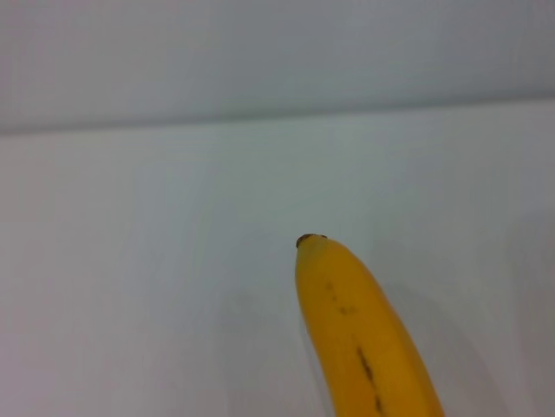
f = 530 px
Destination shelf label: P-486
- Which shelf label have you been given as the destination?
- The destination shelf label is P-486.
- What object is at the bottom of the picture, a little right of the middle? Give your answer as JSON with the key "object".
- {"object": "banana"}
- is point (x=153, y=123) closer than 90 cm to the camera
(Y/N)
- Y
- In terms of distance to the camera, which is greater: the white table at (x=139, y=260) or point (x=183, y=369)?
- The white table at (x=139, y=260)
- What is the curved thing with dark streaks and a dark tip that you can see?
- A banana
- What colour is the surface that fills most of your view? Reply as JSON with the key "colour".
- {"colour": "white"}
